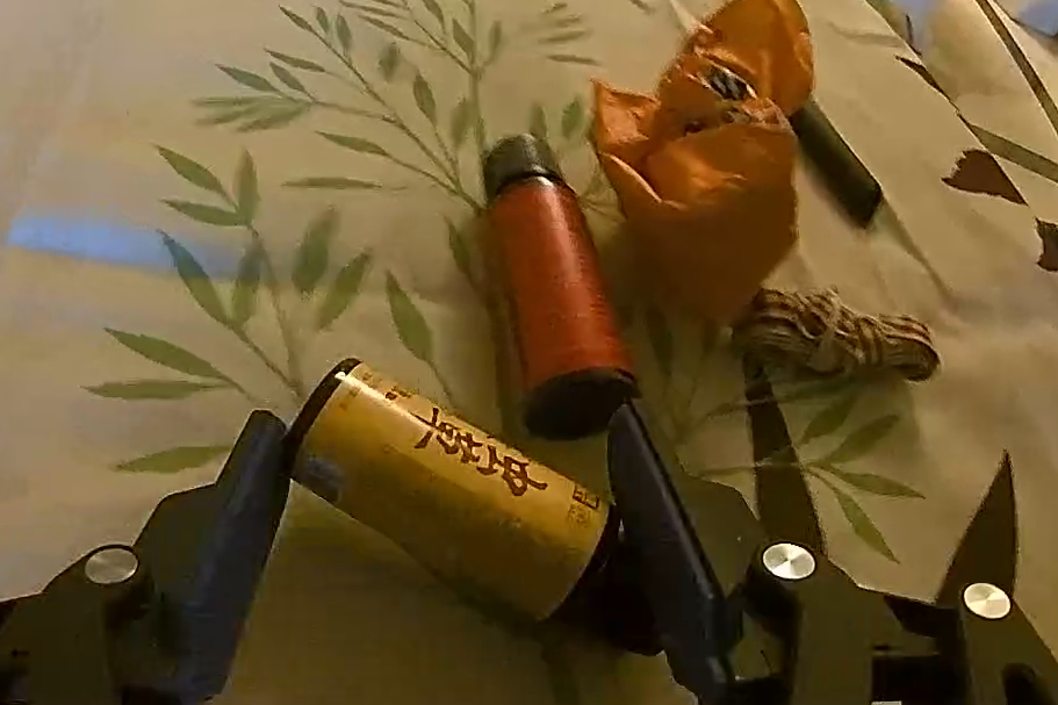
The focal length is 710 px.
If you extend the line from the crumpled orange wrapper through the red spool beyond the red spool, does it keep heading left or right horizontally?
Left
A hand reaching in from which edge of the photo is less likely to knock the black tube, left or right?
Left
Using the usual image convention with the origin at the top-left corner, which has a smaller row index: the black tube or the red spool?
The black tube
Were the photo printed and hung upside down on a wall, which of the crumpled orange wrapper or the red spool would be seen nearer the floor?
The crumpled orange wrapper
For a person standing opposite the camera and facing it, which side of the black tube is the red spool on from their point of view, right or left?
Right
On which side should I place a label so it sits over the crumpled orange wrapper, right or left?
Right
